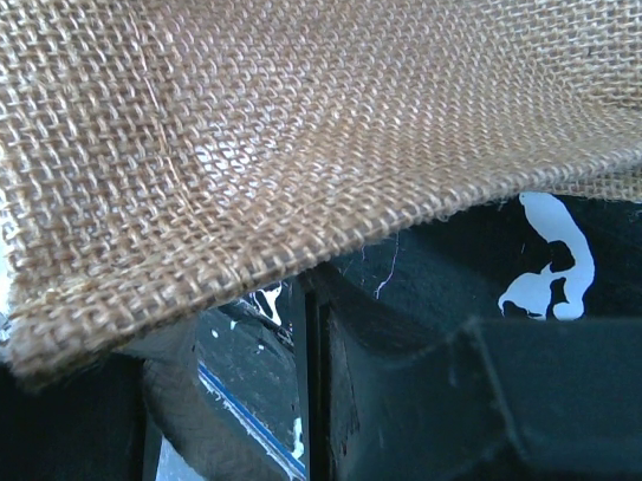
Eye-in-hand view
Question: How far from the tips of my gripper is the canvas bag at [220, 102]?
A: 8 centimetres B: 18 centimetres
Answer: A

